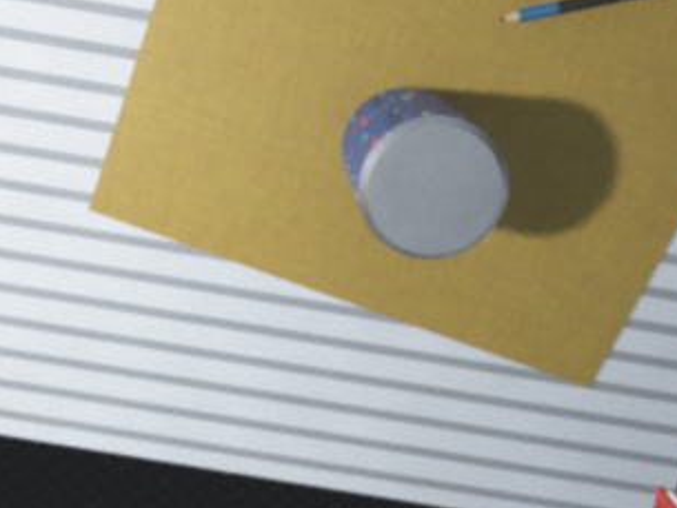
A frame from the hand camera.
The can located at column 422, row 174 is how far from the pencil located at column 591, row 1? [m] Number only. 0.170
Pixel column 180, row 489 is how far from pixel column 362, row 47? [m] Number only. 1.109
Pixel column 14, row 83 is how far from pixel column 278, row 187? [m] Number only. 0.178
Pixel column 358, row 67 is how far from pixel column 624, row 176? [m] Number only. 0.181
